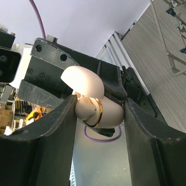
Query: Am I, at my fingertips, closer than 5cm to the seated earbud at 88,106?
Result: yes
